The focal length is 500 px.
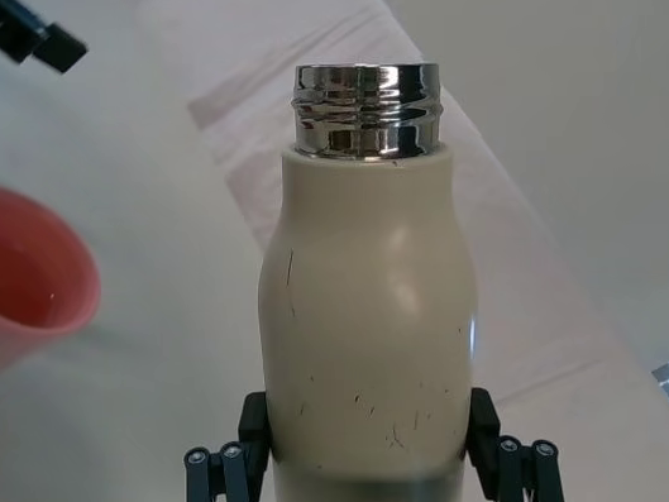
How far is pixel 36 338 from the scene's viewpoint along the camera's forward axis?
18.1 cm

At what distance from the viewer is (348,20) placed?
27.28 inches

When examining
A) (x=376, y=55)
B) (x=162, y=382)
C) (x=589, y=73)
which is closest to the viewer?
(x=162, y=382)

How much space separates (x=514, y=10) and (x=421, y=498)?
2.589ft

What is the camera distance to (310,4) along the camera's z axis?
71.3 cm

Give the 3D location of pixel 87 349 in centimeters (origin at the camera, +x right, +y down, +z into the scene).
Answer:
(-14.8, 5.9, 30.3)

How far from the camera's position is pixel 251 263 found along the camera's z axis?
1.928 ft

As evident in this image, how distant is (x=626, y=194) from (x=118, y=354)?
72.5 cm

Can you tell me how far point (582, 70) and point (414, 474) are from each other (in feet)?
2.512

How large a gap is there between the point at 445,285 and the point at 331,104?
54 mm

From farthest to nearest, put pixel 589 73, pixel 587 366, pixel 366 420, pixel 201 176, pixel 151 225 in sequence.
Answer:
pixel 589 73 > pixel 201 176 > pixel 587 366 > pixel 151 225 > pixel 366 420

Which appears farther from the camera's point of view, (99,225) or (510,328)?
(510,328)

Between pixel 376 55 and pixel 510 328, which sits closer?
pixel 510 328

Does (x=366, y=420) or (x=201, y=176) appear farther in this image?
(x=201, y=176)

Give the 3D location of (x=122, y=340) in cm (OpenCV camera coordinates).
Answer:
(-14.0, 5.9, 33.2)

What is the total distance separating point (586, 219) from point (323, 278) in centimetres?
74.1

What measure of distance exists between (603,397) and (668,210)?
13.81 inches

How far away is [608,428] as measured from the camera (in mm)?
523

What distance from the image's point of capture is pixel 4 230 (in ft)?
0.685

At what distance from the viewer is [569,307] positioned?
55.2 centimetres

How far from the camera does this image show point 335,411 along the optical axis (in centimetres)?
13.6

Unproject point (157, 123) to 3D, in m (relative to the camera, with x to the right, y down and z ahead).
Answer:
(-0.208, -0.151, 0.589)

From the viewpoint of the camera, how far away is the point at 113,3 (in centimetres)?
70.0
